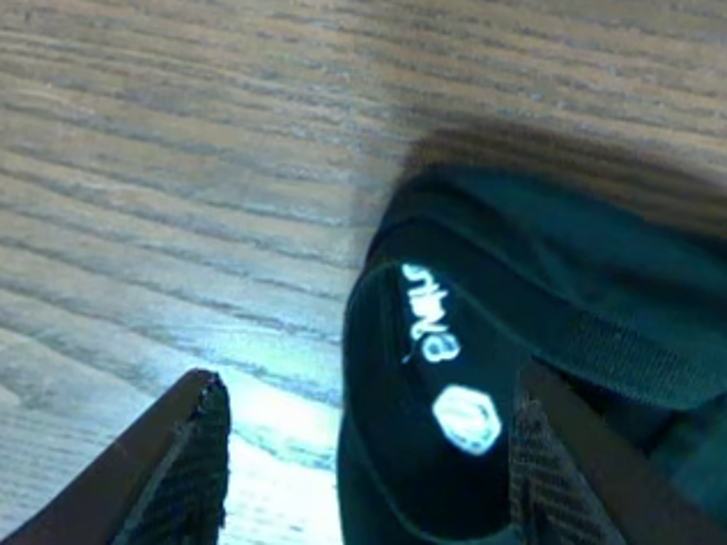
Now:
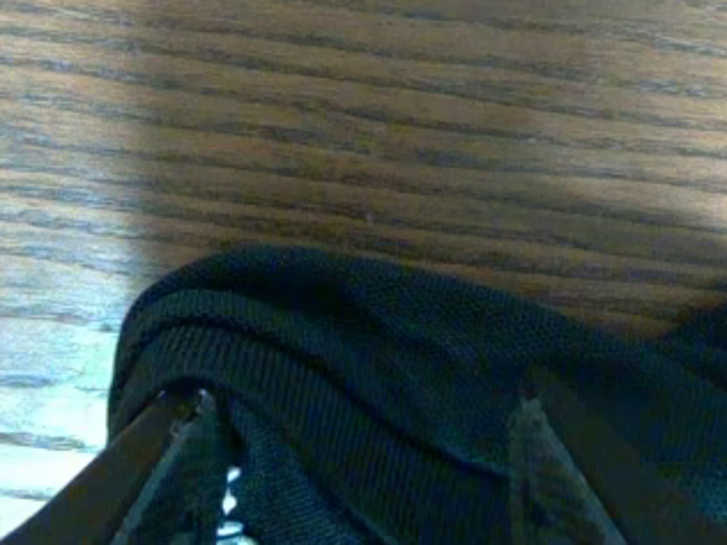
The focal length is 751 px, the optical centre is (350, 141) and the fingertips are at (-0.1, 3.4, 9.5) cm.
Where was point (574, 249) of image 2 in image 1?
[686, 180]
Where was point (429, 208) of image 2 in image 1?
[591, 143]
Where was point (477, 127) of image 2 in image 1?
[627, 94]
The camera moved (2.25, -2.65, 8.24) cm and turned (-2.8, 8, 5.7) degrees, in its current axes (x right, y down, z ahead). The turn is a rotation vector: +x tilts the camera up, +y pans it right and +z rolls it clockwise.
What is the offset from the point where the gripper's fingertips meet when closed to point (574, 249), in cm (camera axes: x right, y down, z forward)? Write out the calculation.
Same point in image 1: (686, 180)
Lens distortion: small
Without the rotation = (686, 180) rotated by (2.8, -8, -5.7) degrees = (567, 115)
Shift in y = 115 - 249 = -134 px
Pixels from centre = 115 - 141 = -26 px
Depth = (focal length × move down - pixels from centre × move ahead) / shift = (751 × (-2.65) - (-26) × 8.24) / (-134) = (-1990.15 - (-214.24)) / (-134) = -1775.91 / (-134) = 13.3 cm
Right of the camera = (x - centre x) × depth / focal length = (574 - 350) × 13.3 / 751 = 4.0 cm
Down from the camera = (y - centre y) × depth / focal length = (249 - 141) × 13.3 / 751 = 1.9 cm
From the fingertips = (right, down, depth) - fingertips = (4.0, 1.9, 13.3) - (-0.1, 3.4, 9.5) = (4.1, -1.5, 3.8) cm
Between the fingers? no
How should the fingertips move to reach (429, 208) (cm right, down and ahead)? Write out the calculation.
Same point in image 1: (591, 143)
Lens distortion: small
Without the rotation = (591, 143) rotated by (2.8, -8, -5.7) degrees = (477, 89)
Shift in y = 89 - 208 = -119 px
Pixels from centre = 89 - 141 = -52 px
Depth = (focal length × move down - pixels from centre × move ahead) / shift = (751 × (-2.65) - (-52) × 8.24) / (-119) = (-1990.15 - (-428.48)) / (-119) = -1561.67 / (-119) = 13.1 cm
Right of the camera = (x - centre x) × depth / focal length = (429 - 350) × 13.1 / 751 = 1.4 cm
Down from the camera = (y - centre y) × depth / focal length = (208 - 141) × 13.1 / 751 = 1.2 cm
From the fingertips = (right, down, depth) - fingertips = (1.4, 1.2, 13.1) - (-0.1, 3.4, 9.5) = (1.5, -2.2, 3.6) cm
Between the fingers? no
